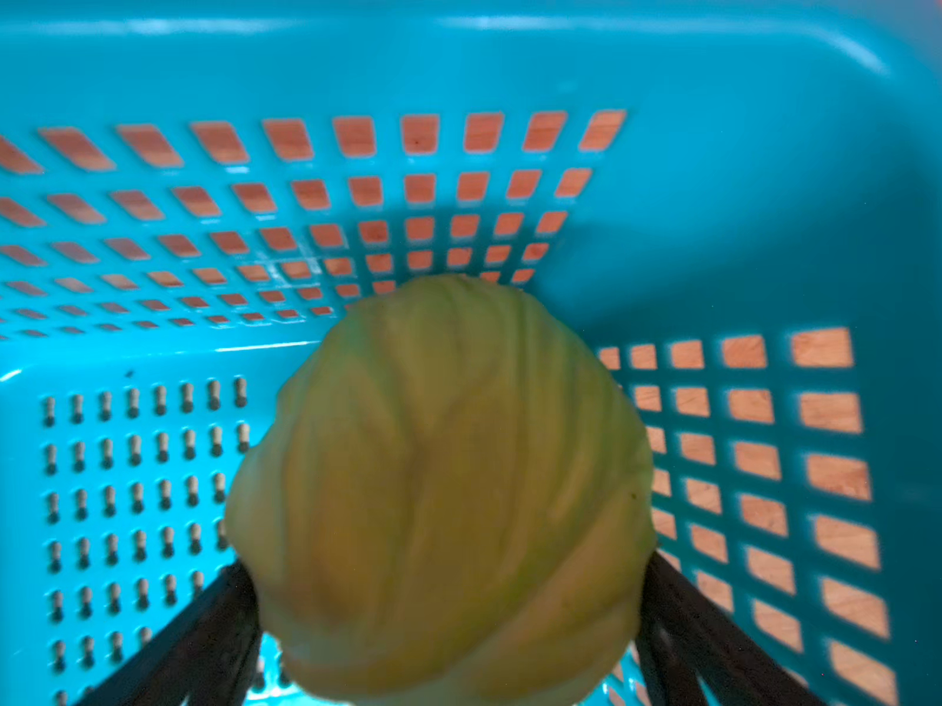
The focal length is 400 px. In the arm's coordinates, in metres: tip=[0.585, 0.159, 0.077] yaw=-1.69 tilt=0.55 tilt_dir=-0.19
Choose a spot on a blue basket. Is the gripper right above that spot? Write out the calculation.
Blue basket: pixel (204, 209)
Where the gripper would land: (443, 566)
Error right in the picture: about -0.048 m
Error up in the picture: about 0.073 m
Picture right, in the arm's axes = (cos(yaw), sin(yaw)) = (cos(-1.69), sin(-1.69)) = (-0.119, -0.993)
Picture up, in the arm's axes = (-sin(yaw), cos(yaw)) = (0.993, -0.119)
Move = error right * picture right + error up * picture up = -0.048 * (-0.119, -0.993) + 0.073 * (0.993, -0.119) = (0.078, 0.039) m
Target = tip + move = (0.585, 0.159) + (0.078, 0.039) = (0.663, 0.198) m
Length of the move = sqrt(0.078^2 + 0.039^2) = 0.087 m
Lined up (within 0.02 m)? 0.087 >= 0.02, so no
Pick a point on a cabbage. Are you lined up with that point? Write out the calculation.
Cabbage: pixel (440, 530)
Where the gripper would land: (443, 566)
Error right in the picture: about -0.002 m
Error up in the picture: about 0.017 m
Picture right, in the arm's axes = (cos(yaw), sin(yaw)) = (cos(-1.69), sin(-1.69)) = (-0.119, -0.993)
Picture up, in the arm's axes = (-sin(yaw), cos(yaw)) = (0.993, -0.119)
Move = error right * picture right + error up * picture up = -0.002 * (-0.119, -0.993) + 0.017 * (0.993, -0.119) = (0.017, 0.000) m
Target = tip + move = (0.585, 0.159) + (0.017, 0.000) = (0.602, 0.159) m
Length of the move = sqrt(0.017^2 + 0.000^2) = 0.017 m
Lined up (within 0.02 m)? 0.017 < 0.02, so yes
